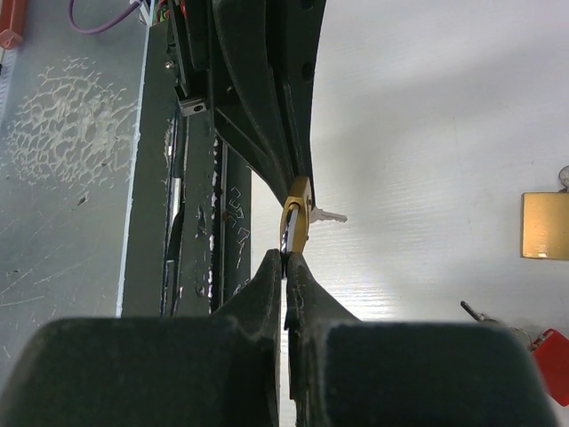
[request] Which is the closer of the two, the point at (544, 343) or the point at (506, 146)?
[reply] the point at (544, 343)
[request] Which is the closer of the two, the point at (449, 266) or the point at (211, 402)?
[reply] the point at (211, 402)
[request] Find the distance between the point at (211, 402) and the point at (506, 146). (in centimeters) No need to be exact. Say it as you would aloud.
[reply] thirty centimetres
[request] How far is the point at (414, 205) from where the picture was taken in centimeters? No need to be exact. Say it as you would aloud.
[reply] twenty-eight centimetres
[request] depth of the point at (440, 237)
(in centimeters) No need to be exact. Say it as you would aloud.
[reply] twenty-seven centimetres
[request] Depth of the point at (486, 189) from the viewer in centimeters? No need to be exact. Say it as you would aloud.
[reply] twenty-six centimetres
